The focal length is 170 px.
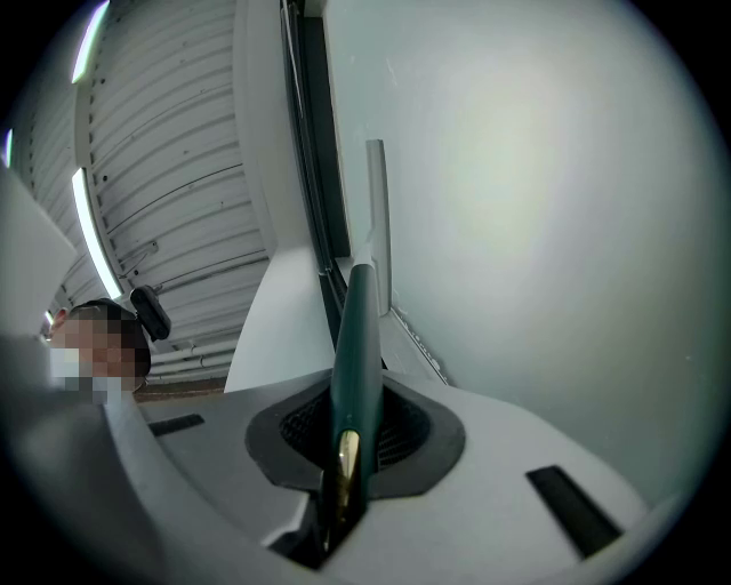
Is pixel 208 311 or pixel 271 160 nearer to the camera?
pixel 271 160

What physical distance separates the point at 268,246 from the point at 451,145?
4.460 feet

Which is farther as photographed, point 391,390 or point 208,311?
point 208,311

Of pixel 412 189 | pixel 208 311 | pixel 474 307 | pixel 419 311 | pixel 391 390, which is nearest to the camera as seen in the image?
pixel 391 390

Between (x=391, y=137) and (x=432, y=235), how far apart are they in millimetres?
125

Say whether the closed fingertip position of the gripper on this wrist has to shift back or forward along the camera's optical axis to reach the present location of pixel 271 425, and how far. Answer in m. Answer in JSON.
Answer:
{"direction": "back", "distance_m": 0.055}

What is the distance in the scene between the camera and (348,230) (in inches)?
18.44

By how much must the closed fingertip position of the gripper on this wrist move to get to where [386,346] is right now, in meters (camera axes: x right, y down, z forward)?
(0.040, 0.030, 0.127)

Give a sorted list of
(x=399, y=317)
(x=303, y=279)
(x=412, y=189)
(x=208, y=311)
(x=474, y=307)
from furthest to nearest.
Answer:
(x=208, y=311), (x=303, y=279), (x=399, y=317), (x=412, y=189), (x=474, y=307)

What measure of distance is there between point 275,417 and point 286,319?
0.421 meters

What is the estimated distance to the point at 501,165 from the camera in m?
0.068

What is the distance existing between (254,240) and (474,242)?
157.4 cm

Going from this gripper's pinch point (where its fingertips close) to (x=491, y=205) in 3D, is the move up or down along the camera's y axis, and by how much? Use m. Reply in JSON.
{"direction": "up", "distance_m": 0.104}

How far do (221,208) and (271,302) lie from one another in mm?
1201

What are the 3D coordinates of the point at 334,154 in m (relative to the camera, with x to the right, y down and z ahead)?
(-0.073, -0.336, 0.371)

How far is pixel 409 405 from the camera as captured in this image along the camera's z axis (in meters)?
0.070

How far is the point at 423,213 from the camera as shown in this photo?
0.156m

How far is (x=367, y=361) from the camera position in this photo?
9.2 centimetres

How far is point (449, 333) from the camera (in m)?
0.163

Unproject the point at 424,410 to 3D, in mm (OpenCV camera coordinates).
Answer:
(26, 53, 63)

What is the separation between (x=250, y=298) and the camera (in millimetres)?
1508

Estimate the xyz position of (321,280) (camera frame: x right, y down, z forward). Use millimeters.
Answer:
(-121, -21, 496)

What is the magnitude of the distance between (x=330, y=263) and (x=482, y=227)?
0.410 meters

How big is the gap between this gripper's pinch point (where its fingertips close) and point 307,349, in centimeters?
27.9

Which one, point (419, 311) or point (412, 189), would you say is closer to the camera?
point (412, 189)

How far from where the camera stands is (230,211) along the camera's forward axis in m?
1.105

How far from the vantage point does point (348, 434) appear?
0.208ft
